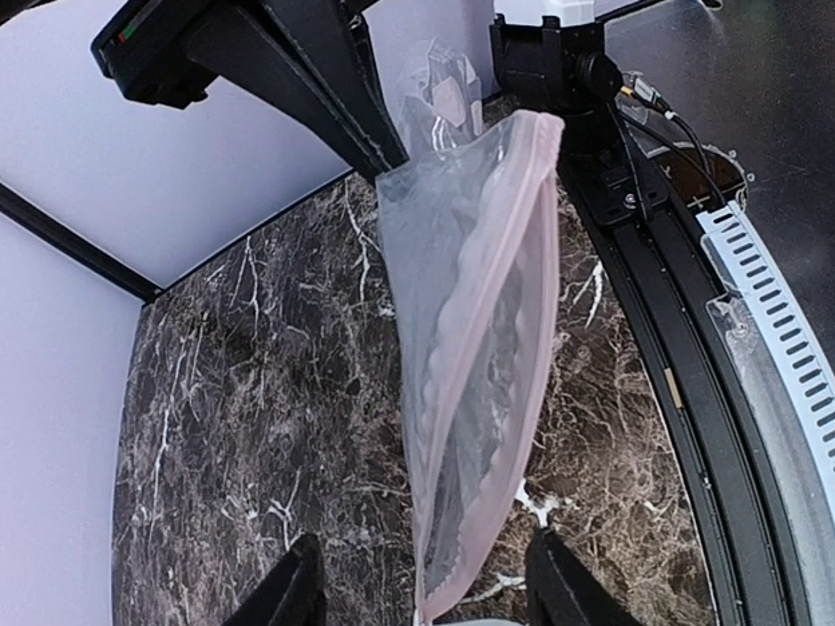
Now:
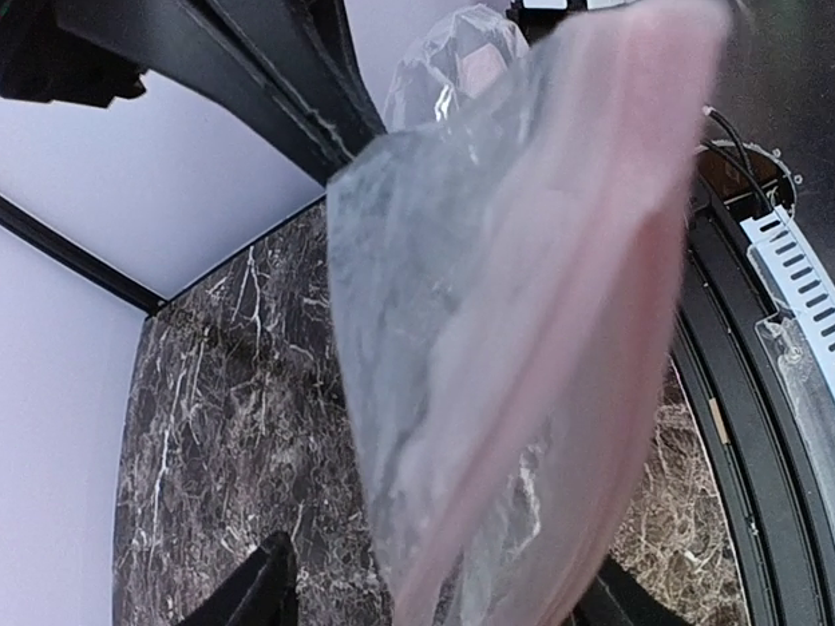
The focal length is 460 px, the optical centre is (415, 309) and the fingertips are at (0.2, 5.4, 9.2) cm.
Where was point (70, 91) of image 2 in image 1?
[167, 96]
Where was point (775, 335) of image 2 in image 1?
[723, 312]
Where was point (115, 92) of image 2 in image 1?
[192, 98]
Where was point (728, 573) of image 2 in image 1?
[684, 521]
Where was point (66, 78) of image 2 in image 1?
[167, 86]
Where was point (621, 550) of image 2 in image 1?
[588, 500]
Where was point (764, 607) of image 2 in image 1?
[719, 554]
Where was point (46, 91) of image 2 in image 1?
[154, 96]
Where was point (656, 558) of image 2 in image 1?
[619, 507]
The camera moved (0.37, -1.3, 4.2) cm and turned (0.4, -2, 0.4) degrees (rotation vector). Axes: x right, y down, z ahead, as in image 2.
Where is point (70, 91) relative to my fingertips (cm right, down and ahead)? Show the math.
Same point in image 1: (167, 96)
Lens distortion: too large to triangulate
Depth ≈ 8.2 cm
Right of the camera ≈ -8.6 cm
Down from the camera ≈ -5.4 cm
From the fingertips = (right, down, depth) − fingertips = (-8.6, -5.4, 8.2) − (0.2, 5.4, 9.2) = (-8.8, -10.8, -1.0) cm
Would the fingertips close on that exact spot? no
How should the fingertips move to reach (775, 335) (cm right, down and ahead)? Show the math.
Same point in image 1: (723, 312)
Lens distortion: too large to triangulate
Depth ≈ 22.1 cm
Right of the camera ≈ 22.0 cm
Down from the camera ≈ 1.6 cm
From the fingertips = (right, down, depth) − fingertips = (22.0, 1.6, 22.1) − (0.2, 5.4, 9.2) = (21.8, -3.8, 12.9) cm
Would the fingertips close on that exact spot? no
